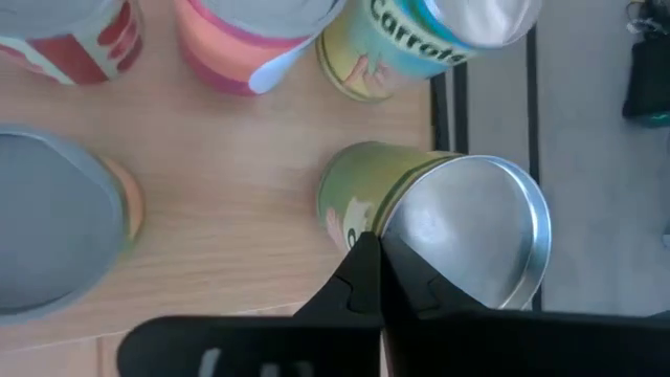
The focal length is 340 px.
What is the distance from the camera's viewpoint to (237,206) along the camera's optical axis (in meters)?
0.203

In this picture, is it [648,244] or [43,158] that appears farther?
[648,244]

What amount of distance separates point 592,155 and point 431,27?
239.2 centimetres

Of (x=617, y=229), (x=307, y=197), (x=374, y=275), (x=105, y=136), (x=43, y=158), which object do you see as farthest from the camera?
(x=617, y=229)

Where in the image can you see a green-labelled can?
(360, 204)

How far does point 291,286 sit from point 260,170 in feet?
0.250

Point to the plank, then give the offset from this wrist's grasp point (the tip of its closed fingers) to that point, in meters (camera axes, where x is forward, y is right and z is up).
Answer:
(231,209), offset (0.093, -0.073, 0.007)

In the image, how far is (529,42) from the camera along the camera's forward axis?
182.6 cm

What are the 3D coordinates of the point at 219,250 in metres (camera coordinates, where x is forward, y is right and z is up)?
(0.199, -0.069, -0.035)

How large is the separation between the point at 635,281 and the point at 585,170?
2.783 feet

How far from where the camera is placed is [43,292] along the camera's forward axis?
0.381 ft

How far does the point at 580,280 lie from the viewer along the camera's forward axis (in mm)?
1929

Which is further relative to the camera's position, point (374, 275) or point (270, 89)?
point (270, 89)

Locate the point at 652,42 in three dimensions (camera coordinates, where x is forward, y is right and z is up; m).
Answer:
(2.248, 2.115, 0.991)

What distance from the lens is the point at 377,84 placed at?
0.192m

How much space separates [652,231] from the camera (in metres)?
2.220

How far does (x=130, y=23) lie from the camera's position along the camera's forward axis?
0.144m

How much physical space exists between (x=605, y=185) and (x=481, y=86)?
1.107m

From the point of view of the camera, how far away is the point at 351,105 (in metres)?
0.231
